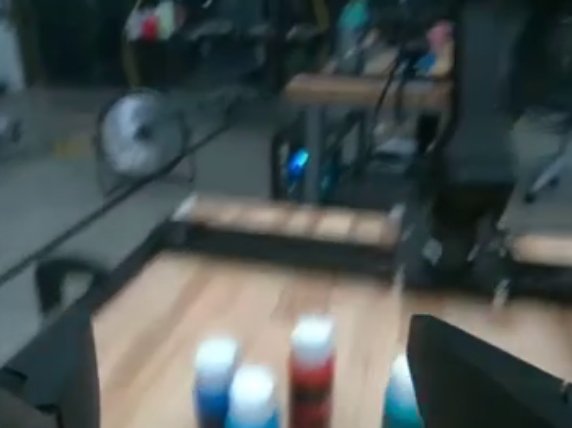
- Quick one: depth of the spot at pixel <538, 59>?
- about 12.4 in
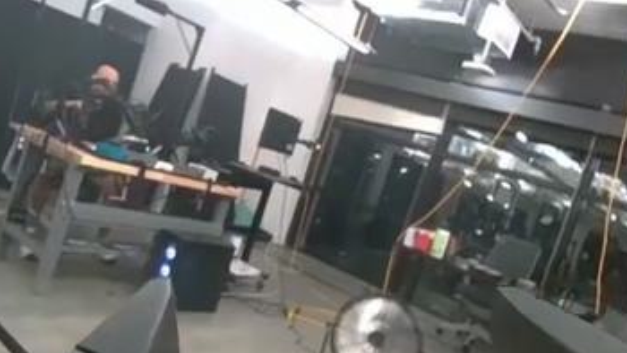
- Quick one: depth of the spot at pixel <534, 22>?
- about 206.7 in
